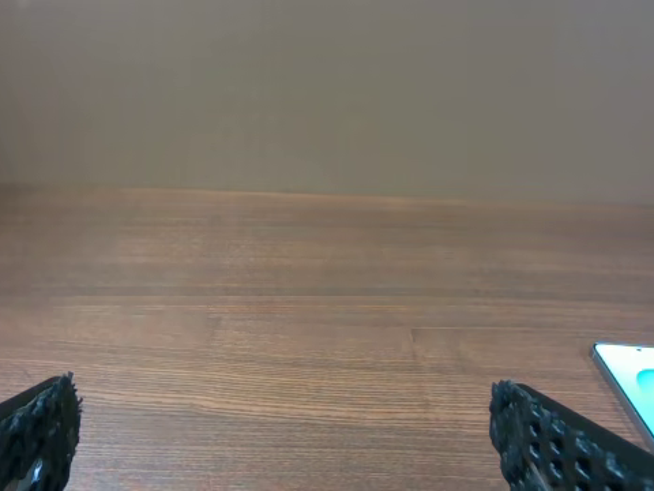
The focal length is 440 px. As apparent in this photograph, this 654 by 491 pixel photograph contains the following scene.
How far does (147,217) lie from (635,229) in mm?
612

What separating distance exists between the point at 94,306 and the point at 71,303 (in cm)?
2.4

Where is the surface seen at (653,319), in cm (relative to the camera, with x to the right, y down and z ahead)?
(29.2, 6.7, 41.5)

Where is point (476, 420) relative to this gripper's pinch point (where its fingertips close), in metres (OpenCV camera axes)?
(0.109, 0.085, 0.211)

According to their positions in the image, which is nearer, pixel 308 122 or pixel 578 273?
pixel 578 273

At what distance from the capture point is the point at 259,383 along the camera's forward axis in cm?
32.2

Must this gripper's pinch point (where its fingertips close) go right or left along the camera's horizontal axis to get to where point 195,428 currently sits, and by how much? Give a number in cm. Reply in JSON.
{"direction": "left", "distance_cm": 7.9}

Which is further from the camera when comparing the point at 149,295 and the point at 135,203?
the point at 135,203

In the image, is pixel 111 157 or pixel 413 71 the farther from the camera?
pixel 111 157

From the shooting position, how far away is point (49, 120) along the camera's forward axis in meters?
0.581

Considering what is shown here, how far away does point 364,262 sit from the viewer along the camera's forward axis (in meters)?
0.477

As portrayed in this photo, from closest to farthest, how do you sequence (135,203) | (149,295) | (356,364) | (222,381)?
1. (222,381)
2. (356,364)
3. (149,295)
4. (135,203)

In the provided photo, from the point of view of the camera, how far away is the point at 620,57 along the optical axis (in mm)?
549

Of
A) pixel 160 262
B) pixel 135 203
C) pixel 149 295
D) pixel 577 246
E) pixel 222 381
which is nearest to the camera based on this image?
pixel 222 381

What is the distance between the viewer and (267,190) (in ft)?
2.081

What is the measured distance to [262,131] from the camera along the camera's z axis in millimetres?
591

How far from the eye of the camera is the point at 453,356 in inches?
14.13

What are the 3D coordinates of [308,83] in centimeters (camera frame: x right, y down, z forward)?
(-2.4, -20.5, 56.1)

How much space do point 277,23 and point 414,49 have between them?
169 mm

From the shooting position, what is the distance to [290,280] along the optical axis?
1.449ft

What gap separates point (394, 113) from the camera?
0.581 m

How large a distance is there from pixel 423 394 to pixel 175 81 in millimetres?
477

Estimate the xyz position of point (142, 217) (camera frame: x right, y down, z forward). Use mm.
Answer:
(-235, -36, 545)

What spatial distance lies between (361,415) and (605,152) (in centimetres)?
51.8

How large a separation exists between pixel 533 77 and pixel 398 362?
0.414 meters

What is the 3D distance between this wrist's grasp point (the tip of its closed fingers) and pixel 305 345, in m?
0.269

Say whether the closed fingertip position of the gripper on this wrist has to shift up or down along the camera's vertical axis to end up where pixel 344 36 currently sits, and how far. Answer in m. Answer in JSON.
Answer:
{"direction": "up", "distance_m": 0.286}
